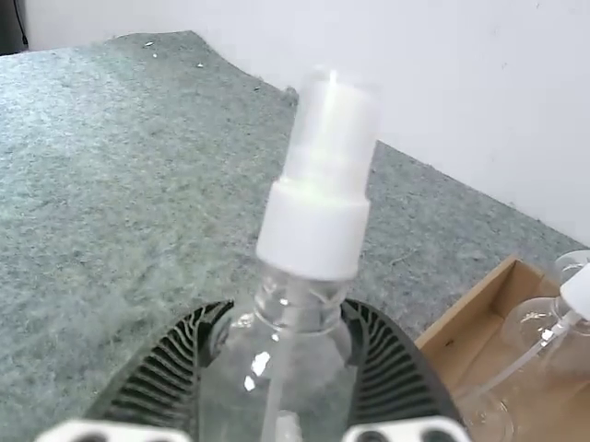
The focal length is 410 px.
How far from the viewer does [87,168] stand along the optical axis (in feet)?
1.221

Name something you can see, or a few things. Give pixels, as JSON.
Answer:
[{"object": "bottle", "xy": [295, 368]}]

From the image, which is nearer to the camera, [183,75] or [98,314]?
[98,314]

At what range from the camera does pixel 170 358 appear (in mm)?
90

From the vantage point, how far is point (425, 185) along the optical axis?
0.447 metres

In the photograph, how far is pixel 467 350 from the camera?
0.281 meters

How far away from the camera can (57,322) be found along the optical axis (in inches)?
9.81

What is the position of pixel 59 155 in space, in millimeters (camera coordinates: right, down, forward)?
(-223, -61, 381)

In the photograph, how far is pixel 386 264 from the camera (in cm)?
33.7

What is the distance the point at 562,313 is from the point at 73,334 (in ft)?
0.838

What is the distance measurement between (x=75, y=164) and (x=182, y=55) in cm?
32.3

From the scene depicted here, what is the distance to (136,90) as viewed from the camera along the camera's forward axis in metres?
0.513

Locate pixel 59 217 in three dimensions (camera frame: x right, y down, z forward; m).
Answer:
(-0.186, -0.003, 0.318)

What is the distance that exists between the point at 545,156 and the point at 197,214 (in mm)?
332

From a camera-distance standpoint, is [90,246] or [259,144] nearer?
[90,246]

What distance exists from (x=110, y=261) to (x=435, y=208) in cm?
29.7

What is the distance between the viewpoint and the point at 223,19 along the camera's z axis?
61.3 centimetres

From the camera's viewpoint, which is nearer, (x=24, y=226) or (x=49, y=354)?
(x=49, y=354)
